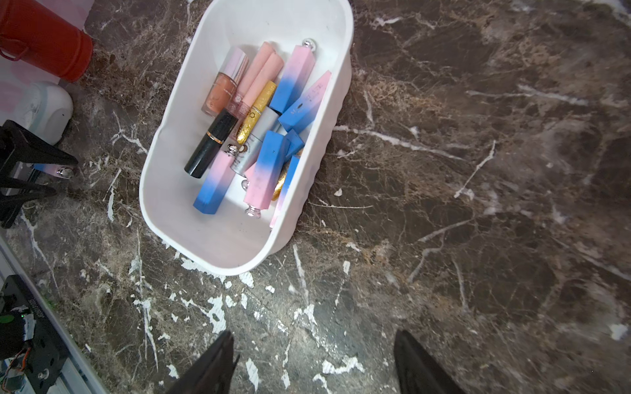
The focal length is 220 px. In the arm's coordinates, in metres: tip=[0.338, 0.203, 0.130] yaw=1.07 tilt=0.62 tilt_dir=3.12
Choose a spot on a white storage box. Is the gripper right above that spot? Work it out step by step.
White storage box: pixel (163, 191)
Going straight down, the gripper lands at: (354, 265)
Gap right in the image ≈ -0.196 m
Gap up in the image ≈ 0.066 m
Image right, in the arm's axes = (cos(yaw), sin(yaw)) = (cos(1.07), sin(1.07)) = (0.480, 0.877)
Image up, in the arm's axes = (-sin(yaw), cos(yaw)) = (-0.877, 0.480)
Move = gap right × image right + gap up × image up = -0.196 × (0.480, 0.877) + 0.066 × (-0.877, 0.480) = (-0.152, -0.140) m
New position = tip + move = (0.338, 0.203) + (-0.152, -0.140) = (0.186, 0.063) m
Length of the move = √((-0.152)² + (-0.140)²) = 0.207 m
Lined up (within 0.02 m)? 0.207 ≥ 0.02, so no
